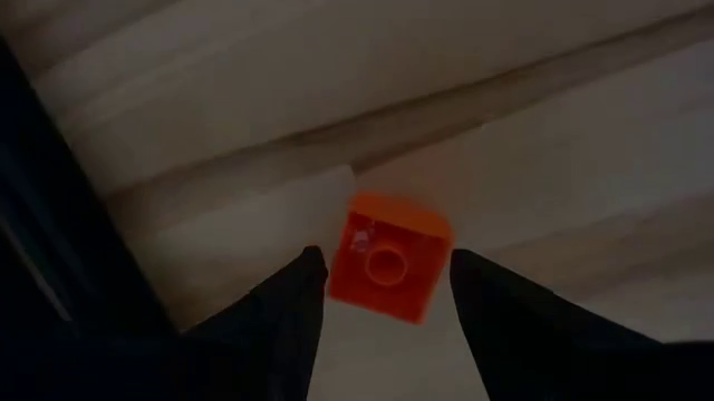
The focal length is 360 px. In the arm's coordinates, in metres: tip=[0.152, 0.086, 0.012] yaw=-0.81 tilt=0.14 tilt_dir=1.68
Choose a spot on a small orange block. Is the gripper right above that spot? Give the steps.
Small orange block: at (388, 255)
Where the gripper would land: (392, 266)
Error right in the image ≈ -0.002 m
Error up in the image ≈ 0.007 m
Image right, in the arm's axes = (cos(yaw), sin(yaw)) = (cos(-0.81), sin(-0.81)) = (0.689, -0.724)
Image up, in the arm's axes = (-sin(yaw), cos(yaw)) = (0.724, 0.689)
Move = error right · image right + error up · image up = -0.002 · (0.689, -0.724) + 0.007 · (0.724, 0.689) = (0.004, 0.006) m
Target = tip + move = (0.152, 0.086) + (0.004, 0.006) = (0.156, 0.092) m
Distance to move = √(0.004² + 0.006²) = 0.007 m
Lined up (within 0.02 m)? 0.007 < 0.02, so yes
